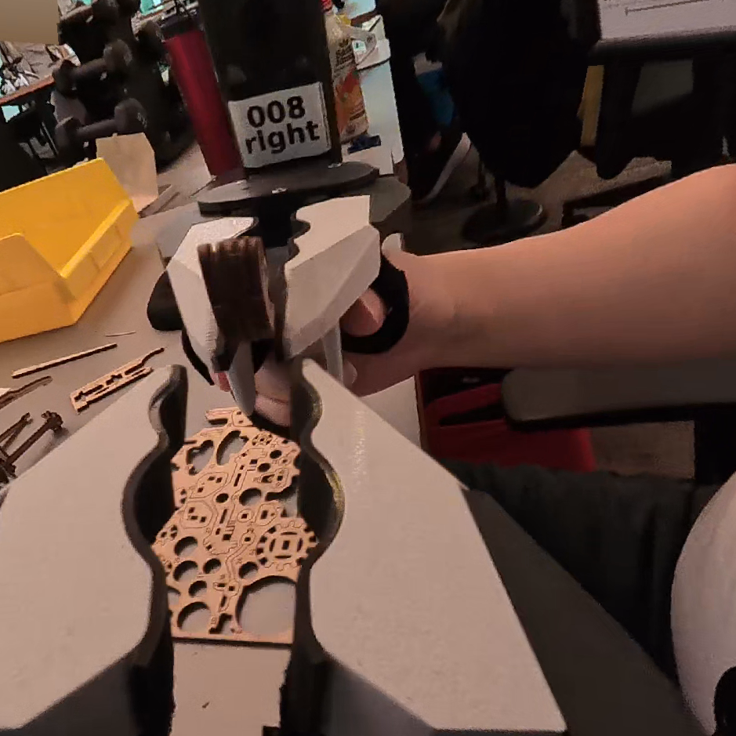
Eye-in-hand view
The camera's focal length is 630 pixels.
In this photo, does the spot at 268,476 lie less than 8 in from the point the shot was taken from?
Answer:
no
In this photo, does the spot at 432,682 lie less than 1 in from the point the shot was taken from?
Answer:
no
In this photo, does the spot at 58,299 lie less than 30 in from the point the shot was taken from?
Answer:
yes
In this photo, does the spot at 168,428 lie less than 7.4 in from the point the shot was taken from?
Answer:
yes
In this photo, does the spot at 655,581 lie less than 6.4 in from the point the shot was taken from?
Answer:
no
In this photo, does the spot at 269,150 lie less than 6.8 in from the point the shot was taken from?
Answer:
no
